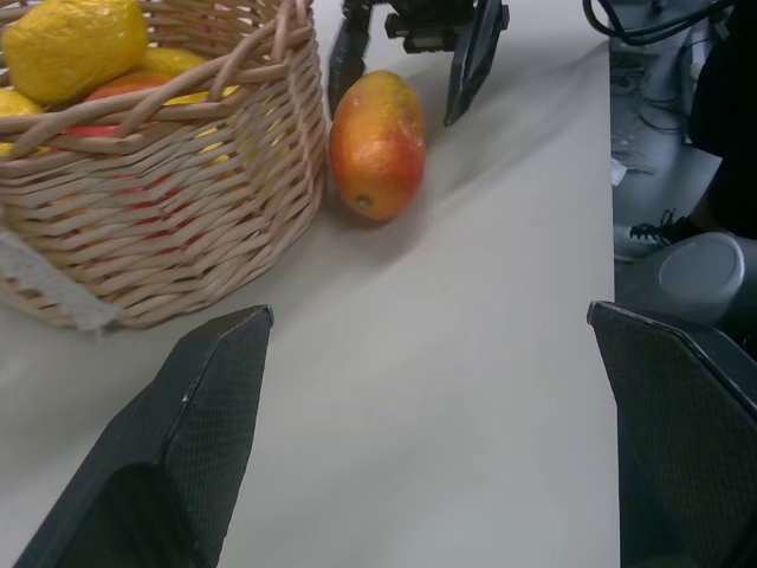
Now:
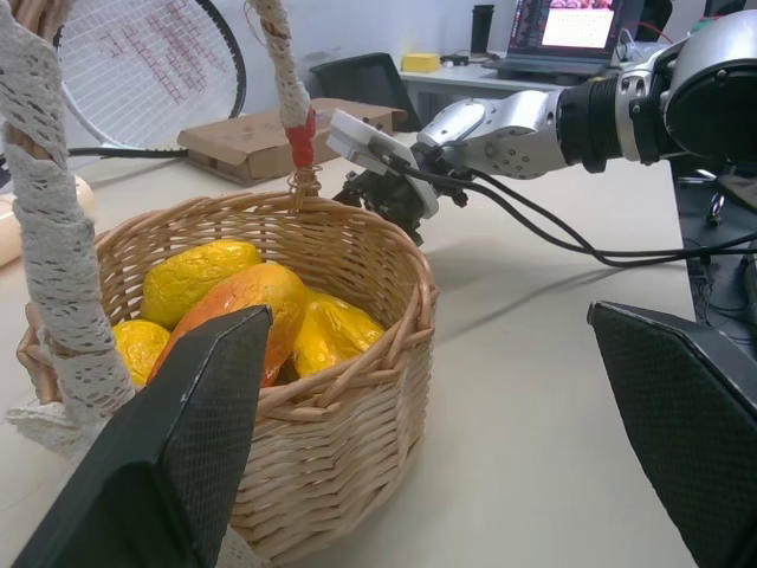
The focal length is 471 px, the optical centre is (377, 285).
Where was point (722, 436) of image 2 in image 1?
on the gripper
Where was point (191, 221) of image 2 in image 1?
out of view
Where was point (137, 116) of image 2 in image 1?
out of view
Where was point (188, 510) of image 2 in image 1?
on the gripper
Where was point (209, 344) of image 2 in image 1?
on the gripper
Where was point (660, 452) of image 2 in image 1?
on the gripper
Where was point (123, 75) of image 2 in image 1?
out of view
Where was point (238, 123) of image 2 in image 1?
out of view
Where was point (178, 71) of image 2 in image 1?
out of view
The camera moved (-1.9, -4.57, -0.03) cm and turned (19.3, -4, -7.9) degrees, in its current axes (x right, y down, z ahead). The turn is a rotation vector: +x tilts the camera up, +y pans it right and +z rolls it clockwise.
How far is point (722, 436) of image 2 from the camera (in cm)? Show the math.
In image 1: it moves with the camera, so can't triangulate
Estimated depth ≈ 6.3 cm
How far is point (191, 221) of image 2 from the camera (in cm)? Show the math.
In image 1: out of view, so can't triangulate
Estimated depth ≈ 29.6 cm
